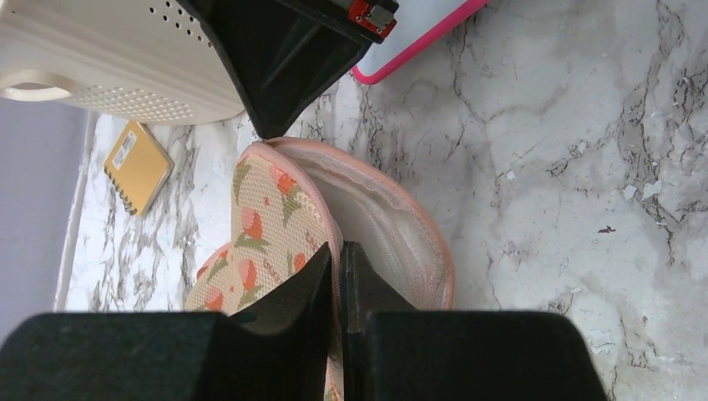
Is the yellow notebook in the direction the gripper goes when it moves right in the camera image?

no

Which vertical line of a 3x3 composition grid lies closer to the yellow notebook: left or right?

left

